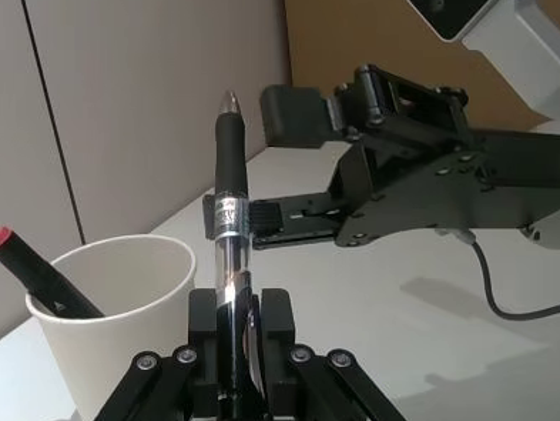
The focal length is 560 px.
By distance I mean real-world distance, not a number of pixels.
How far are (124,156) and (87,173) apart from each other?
0.053m

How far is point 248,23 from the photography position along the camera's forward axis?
75.1 centimetres

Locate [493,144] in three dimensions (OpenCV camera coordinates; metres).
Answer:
(0.083, -0.026, 0.229)

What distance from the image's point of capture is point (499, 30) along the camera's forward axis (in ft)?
0.974

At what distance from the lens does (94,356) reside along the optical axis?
0.850ft

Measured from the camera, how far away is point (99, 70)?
514mm

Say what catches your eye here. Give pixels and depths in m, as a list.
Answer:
- pen (228, 217): 0.189 m

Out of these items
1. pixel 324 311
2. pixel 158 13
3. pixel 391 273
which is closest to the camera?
pixel 324 311

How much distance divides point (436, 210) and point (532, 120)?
0.573 m

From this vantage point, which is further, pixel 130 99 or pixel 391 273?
pixel 130 99

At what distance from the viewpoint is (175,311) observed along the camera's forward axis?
0.269 metres

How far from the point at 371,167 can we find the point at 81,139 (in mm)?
366

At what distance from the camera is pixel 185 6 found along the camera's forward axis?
24.56 inches

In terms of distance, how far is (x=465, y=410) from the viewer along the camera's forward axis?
1.117ft

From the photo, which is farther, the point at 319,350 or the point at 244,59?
the point at 244,59

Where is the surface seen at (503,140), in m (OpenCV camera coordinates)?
(0.088, -0.028, 0.232)

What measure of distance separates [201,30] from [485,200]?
1.655 feet

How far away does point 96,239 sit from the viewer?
1.770 feet
